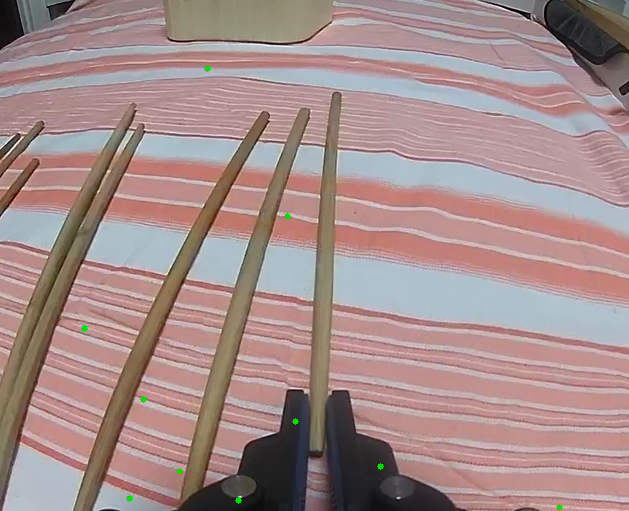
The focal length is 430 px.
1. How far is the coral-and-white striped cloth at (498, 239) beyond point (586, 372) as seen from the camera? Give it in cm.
5.0 centimeters
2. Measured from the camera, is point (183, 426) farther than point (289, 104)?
no
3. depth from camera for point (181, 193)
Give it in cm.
20.1 centimeters
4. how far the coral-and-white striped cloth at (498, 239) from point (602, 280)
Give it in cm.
5.4 centimeters
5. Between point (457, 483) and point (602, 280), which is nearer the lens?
point (457, 483)
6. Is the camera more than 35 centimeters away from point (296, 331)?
no
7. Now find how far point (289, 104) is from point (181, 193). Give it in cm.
10.7 centimeters
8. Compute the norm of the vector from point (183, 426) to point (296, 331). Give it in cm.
5.0 centimeters
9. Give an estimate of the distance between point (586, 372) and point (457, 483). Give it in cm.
6.8 centimeters
